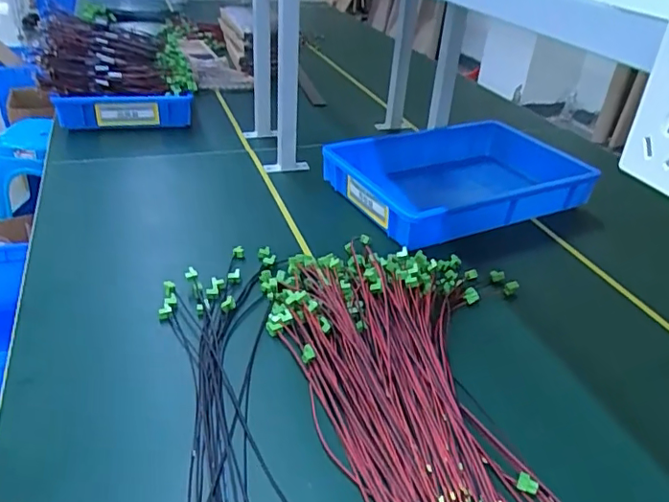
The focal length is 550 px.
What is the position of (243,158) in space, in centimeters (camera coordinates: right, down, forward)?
(-17.8, -18.2, 109.0)

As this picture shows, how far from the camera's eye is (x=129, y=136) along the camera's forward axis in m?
1.09

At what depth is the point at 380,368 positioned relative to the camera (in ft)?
2.10

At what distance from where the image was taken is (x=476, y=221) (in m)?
0.93

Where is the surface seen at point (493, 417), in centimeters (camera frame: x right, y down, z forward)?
(17.5, 18.4, 61.2)

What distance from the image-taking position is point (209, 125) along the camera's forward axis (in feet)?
3.60

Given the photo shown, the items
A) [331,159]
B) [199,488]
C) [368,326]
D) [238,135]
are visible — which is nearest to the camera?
[199,488]

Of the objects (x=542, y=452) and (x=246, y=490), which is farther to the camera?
(x=542, y=452)

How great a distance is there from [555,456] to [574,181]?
0.59 metres

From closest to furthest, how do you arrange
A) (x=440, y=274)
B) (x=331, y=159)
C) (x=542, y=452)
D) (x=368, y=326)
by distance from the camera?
1. (x=542, y=452)
2. (x=368, y=326)
3. (x=440, y=274)
4. (x=331, y=159)

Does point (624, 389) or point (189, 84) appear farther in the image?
point (189, 84)

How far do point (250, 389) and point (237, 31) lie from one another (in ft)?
2.77

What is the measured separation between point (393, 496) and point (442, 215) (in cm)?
46.7

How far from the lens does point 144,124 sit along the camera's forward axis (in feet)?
3.49

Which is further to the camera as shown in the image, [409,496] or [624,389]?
[624,389]

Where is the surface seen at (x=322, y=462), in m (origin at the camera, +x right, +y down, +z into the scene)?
(-0.012, 0.204, 0.535)

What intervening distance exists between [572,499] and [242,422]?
33.2 centimetres

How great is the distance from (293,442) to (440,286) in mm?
331

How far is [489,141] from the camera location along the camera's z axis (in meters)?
1.18

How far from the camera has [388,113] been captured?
1.47 m

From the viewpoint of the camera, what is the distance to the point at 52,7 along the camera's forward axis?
99.7 cm

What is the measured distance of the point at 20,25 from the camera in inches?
88.84

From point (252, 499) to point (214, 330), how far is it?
0.736 ft
